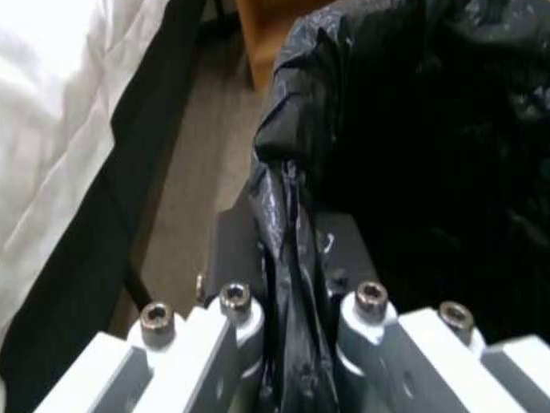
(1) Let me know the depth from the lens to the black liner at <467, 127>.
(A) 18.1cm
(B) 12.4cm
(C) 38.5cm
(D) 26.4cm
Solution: (A)
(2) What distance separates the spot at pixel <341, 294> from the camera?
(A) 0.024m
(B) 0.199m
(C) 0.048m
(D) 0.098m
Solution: (D)
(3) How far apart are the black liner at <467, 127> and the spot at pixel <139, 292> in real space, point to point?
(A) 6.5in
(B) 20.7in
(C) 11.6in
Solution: (B)
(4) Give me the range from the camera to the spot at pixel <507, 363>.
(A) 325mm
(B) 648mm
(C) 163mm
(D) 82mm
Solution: (D)
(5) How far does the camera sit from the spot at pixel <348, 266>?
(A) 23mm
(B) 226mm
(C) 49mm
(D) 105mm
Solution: (D)
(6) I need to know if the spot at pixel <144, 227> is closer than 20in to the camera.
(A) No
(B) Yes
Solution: (A)
